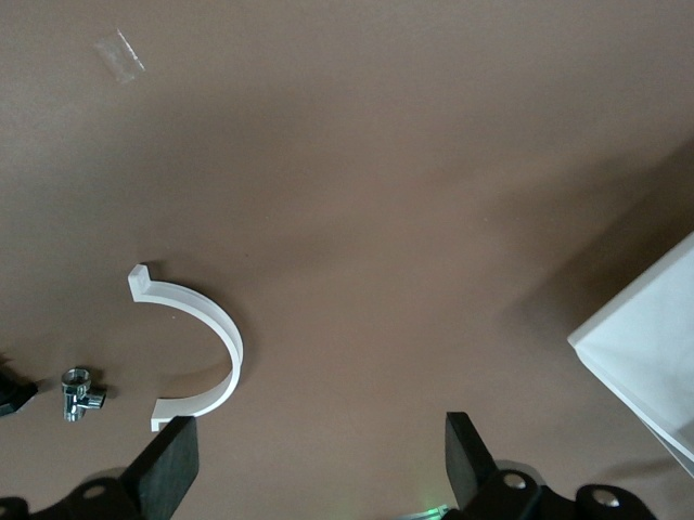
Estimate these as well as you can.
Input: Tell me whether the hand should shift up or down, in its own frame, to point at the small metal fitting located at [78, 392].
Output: Down.
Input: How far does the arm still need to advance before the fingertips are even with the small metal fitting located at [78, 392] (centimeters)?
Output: ~24.7 cm.
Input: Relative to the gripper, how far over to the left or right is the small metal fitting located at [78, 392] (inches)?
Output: 10.4 in left.
